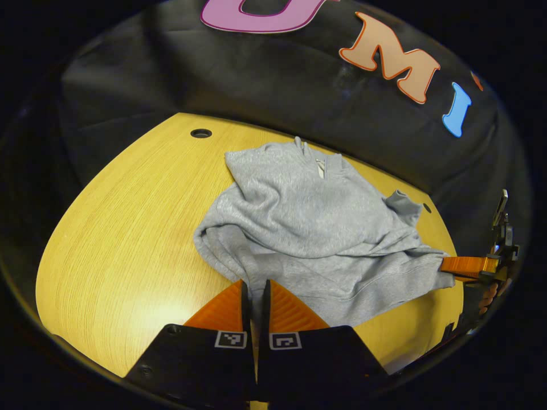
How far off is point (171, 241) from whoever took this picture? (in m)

0.201

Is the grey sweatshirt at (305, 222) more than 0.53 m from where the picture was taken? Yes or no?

No.

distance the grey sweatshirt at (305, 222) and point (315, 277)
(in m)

0.083

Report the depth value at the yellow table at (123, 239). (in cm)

17.5

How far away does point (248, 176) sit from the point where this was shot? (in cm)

26.5

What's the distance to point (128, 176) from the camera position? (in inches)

9.5

